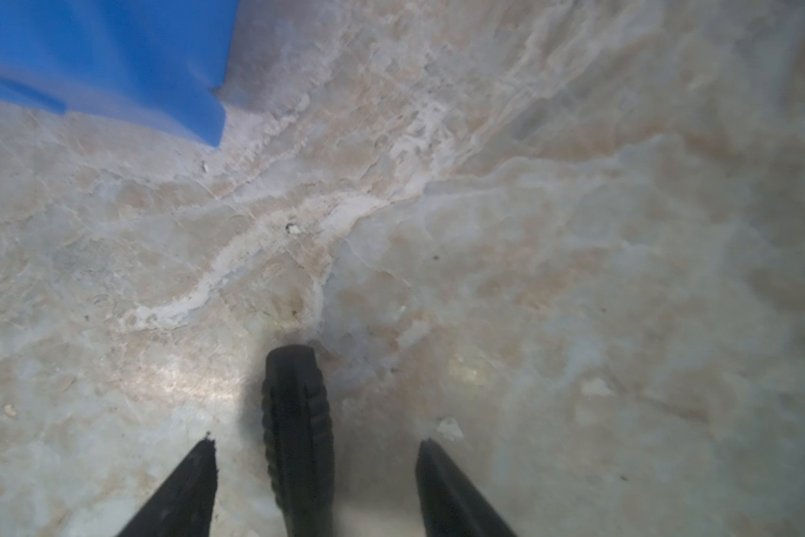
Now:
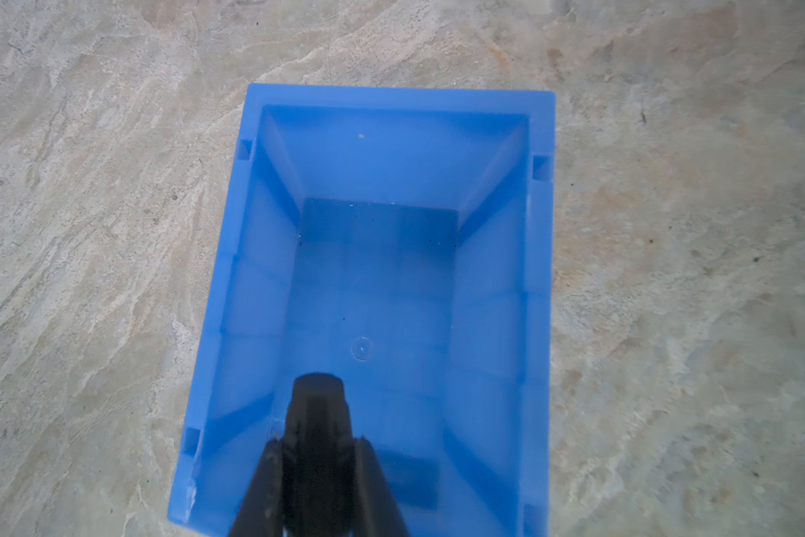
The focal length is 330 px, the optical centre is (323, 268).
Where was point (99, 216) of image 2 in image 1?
out of view
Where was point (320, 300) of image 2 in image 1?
out of view
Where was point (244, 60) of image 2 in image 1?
out of view
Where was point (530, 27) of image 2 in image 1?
out of view
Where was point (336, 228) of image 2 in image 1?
out of view
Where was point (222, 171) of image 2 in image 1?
out of view
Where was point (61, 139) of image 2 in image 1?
out of view
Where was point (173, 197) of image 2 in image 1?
out of view
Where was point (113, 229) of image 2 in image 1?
out of view
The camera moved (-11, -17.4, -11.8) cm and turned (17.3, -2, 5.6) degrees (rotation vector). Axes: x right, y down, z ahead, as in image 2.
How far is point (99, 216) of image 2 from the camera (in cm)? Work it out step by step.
Match in image 1: out of view, so can't triangulate
Depth by eye ≈ 31.1 cm
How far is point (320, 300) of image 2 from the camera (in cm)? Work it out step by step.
Match in image 1: out of view, so can't triangulate
Depth by eye ≈ 26.1 cm
